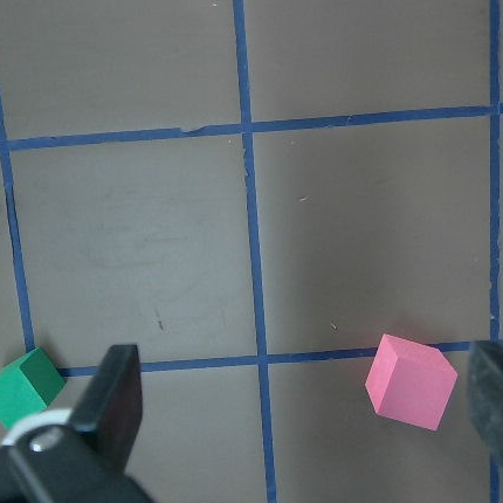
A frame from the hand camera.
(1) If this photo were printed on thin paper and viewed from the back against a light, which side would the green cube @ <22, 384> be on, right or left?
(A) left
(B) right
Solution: B
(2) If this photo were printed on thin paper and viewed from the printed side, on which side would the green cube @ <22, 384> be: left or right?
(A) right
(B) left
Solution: B
